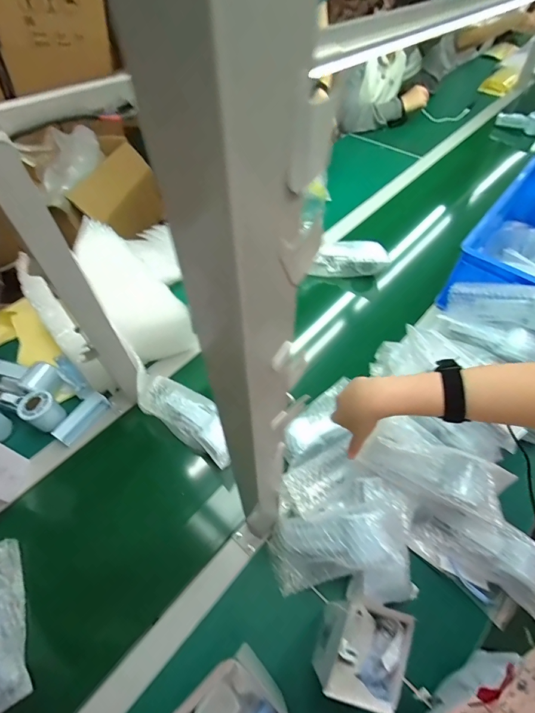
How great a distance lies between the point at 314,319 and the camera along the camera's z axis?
1155mm

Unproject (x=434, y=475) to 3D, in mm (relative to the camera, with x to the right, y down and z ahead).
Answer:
(221, 157, 482)

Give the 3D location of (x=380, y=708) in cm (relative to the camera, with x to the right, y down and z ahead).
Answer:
(9.8, 30.6, 31.6)

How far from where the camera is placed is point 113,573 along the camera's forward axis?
670mm

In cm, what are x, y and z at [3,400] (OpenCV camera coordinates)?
(-48.0, 8.1, 66.1)

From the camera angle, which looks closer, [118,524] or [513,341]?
[513,341]

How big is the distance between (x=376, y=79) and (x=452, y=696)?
1717 millimetres

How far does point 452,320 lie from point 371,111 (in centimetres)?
99.1

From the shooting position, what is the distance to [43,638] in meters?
0.522

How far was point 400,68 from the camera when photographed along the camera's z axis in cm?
141.7

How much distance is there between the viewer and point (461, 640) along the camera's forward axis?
0.652 metres

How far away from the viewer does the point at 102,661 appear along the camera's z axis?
1.858ft

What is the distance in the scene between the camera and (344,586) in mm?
495

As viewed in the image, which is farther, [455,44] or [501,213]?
[455,44]

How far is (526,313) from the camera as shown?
0.631 metres

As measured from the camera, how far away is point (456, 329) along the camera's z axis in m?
0.732

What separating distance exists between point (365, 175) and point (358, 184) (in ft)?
0.241

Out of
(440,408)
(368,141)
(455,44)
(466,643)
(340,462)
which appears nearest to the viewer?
(440,408)

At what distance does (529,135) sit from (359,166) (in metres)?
0.595

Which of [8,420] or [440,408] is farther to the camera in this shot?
[8,420]

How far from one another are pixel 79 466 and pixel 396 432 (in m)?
0.622

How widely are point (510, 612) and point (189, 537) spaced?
1.959ft

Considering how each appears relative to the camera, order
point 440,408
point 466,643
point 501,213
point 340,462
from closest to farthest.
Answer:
point 440,408 → point 340,462 → point 466,643 → point 501,213
